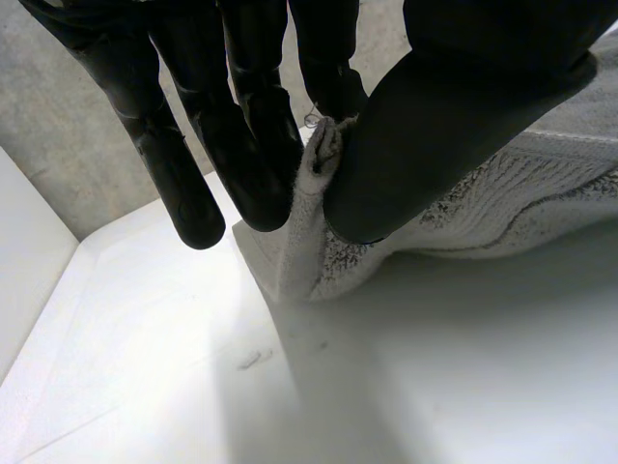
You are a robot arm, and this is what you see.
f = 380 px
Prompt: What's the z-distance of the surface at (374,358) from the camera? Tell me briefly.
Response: 24.3 centimetres or so.

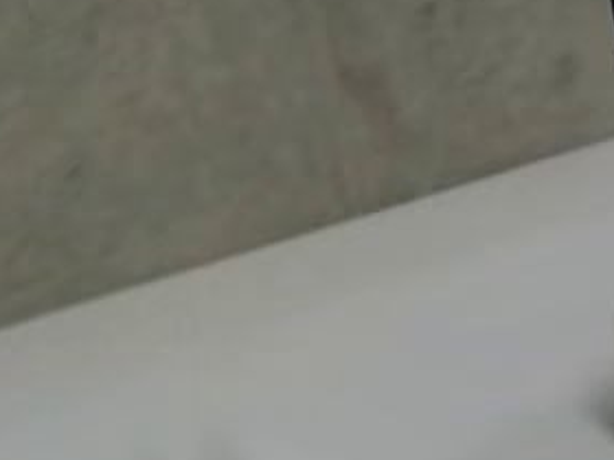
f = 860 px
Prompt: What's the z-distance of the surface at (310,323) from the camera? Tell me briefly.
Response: 51.5 centimetres or so.

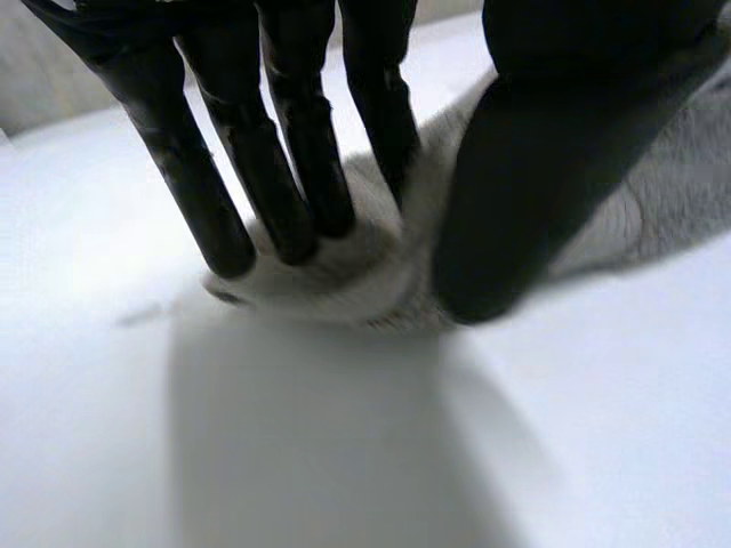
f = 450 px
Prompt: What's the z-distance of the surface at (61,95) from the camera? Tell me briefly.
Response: 62.4 centimetres or so.

